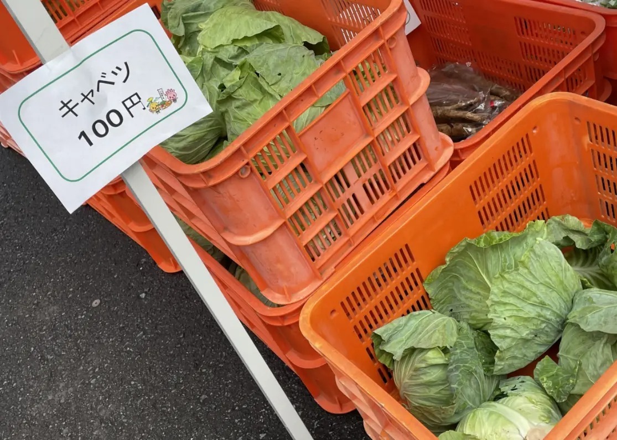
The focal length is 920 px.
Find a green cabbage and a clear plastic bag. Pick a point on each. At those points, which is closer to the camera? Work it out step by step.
Green cabbage: pixel (508, 291), depth ~ 153.3 cm
Clear plastic bag: pixel (465, 100), depth ~ 203.4 cm
Compare the depths: 153.3 < 203.4
Closer: green cabbage
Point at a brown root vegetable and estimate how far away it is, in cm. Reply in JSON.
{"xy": [459, 114], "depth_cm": 200.0}
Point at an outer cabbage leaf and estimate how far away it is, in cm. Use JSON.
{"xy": [530, 306], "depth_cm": 153.5}
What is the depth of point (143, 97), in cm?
124.9
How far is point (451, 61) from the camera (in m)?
2.200
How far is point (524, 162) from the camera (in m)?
1.706
